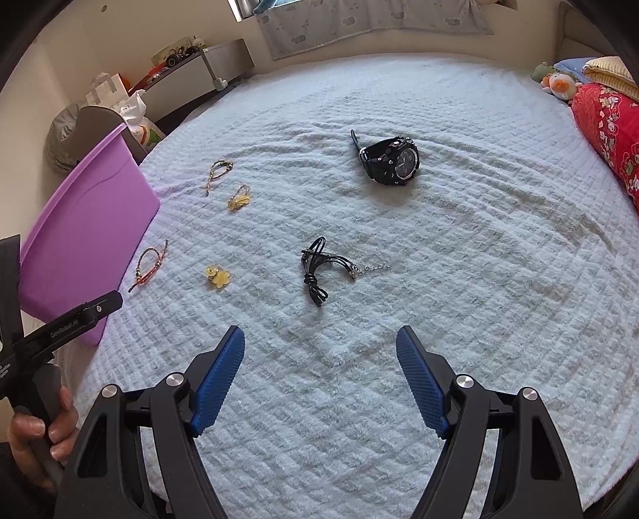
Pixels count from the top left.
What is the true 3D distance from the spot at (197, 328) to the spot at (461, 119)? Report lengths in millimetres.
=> 515 mm
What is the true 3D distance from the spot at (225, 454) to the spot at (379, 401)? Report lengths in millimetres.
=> 133 mm
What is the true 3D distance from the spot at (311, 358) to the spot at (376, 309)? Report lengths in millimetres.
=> 64 mm
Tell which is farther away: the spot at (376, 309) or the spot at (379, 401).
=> the spot at (376, 309)
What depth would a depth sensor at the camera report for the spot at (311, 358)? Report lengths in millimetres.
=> 178 mm
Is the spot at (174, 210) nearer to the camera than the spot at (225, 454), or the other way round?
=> the spot at (225, 454)
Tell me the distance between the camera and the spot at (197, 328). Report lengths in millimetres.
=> 219 mm
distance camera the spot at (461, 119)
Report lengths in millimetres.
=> 342 mm
